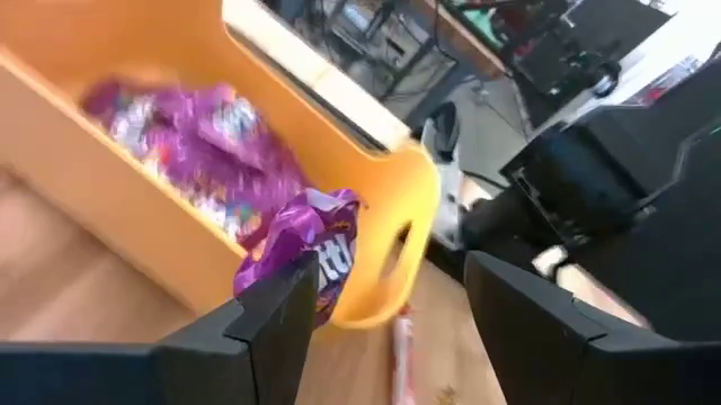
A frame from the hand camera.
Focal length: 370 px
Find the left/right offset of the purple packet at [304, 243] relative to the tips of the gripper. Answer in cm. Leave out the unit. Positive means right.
-2.6
